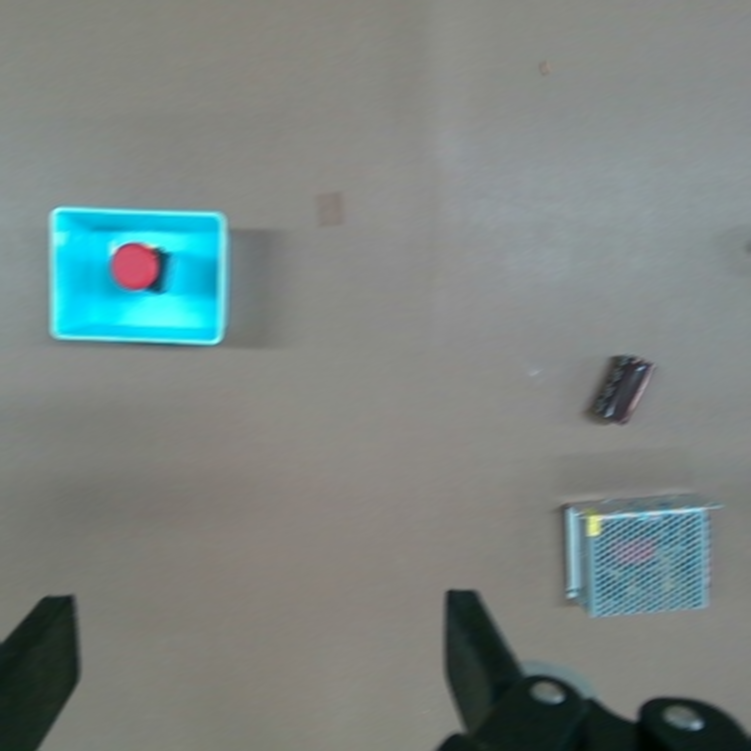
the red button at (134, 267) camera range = 0.50 metres
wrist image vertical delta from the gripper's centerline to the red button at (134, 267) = up by 0.12 metres
